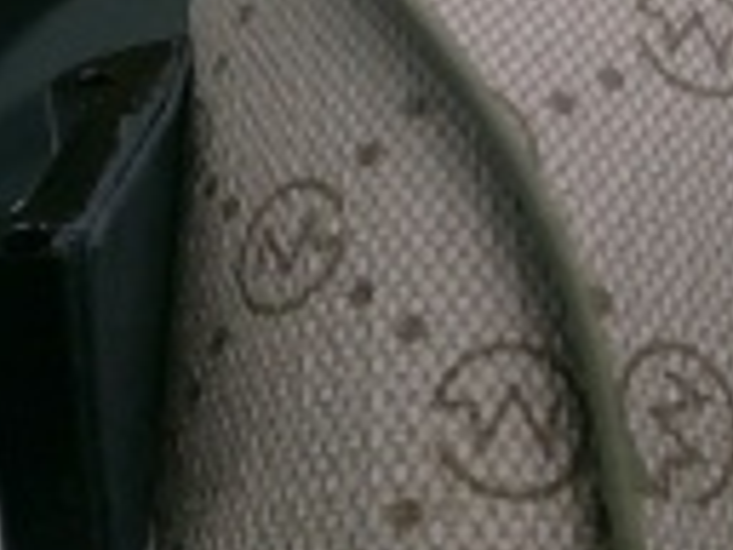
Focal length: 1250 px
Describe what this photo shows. It is a blurry close-up of a pale beige-grey item with a mesh-like texture, printed with brown dots and circles that have zigzag, letter-like marks inside. A curved greenish strip runs down it, and a dark, hard-edged part, probably of the gripper, is at the left edge.
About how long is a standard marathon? A standard marathon is about 42.2 kilometres long.
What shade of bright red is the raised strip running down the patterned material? The raised strip isn't red; it's a dull grey-green.
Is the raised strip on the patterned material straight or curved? Curved
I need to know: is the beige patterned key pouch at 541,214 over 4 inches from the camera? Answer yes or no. no
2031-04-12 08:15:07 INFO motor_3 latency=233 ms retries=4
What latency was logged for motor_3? The logged latency for motor_3 was 233 ms.
